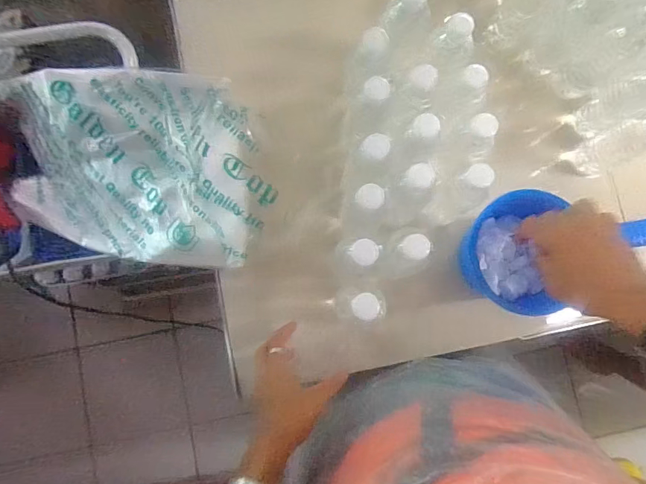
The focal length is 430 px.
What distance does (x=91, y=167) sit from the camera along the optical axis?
0.60 m

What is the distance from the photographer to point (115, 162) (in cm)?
60.1

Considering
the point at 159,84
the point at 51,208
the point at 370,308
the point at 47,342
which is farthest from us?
the point at 47,342

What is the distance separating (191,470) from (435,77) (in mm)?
1280

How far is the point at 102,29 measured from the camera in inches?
23.34

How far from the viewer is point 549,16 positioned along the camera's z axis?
586 millimetres

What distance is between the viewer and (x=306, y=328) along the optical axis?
57.0 centimetres

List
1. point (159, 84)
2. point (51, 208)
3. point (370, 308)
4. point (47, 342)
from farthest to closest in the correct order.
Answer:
point (47, 342), point (51, 208), point (159, 84), point (370, 308)

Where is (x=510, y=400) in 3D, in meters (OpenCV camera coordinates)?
(0.203, 0.172, 0.458)

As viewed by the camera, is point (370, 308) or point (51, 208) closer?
point (370, 308)

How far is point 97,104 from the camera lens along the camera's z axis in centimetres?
57.5

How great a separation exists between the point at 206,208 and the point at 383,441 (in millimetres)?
354

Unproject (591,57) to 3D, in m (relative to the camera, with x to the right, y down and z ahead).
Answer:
(0.377, -0.258, 0.588)

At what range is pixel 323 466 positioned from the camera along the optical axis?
0.47 meters

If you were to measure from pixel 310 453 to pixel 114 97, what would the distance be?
509mm

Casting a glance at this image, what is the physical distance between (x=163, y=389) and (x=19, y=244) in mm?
609

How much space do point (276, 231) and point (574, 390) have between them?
1.23 meters

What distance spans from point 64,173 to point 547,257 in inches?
25.91

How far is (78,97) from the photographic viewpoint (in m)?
0.58

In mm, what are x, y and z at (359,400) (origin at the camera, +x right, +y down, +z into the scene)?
(46, 198, 535)

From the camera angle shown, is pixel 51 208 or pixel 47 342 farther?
pixel 47 342

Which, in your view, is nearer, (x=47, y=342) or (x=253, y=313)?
(x=253, y=313)

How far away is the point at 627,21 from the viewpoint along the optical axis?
1.705ft
